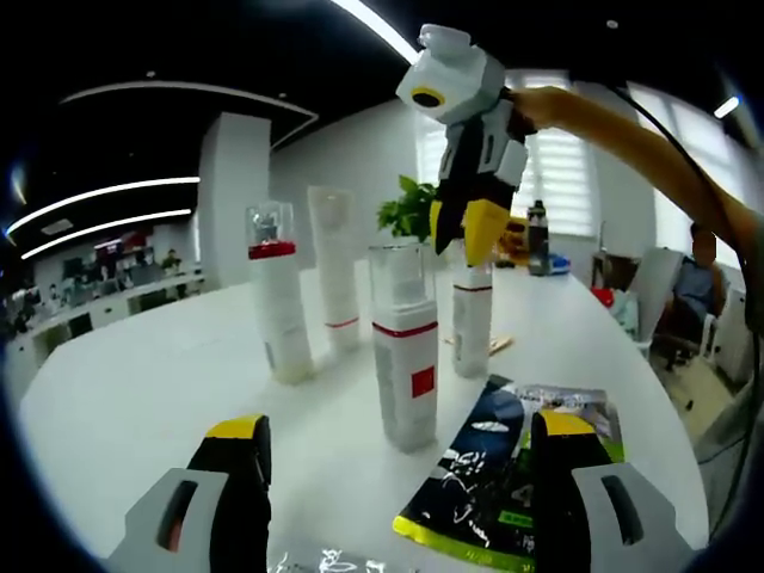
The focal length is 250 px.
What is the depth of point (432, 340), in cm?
12.6
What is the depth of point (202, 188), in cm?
206.7
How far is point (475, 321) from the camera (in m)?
0.204
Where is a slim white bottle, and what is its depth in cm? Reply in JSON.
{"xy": [404, 307], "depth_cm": 11.7}
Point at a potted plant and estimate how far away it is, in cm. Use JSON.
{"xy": [407, 214], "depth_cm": 89.5}
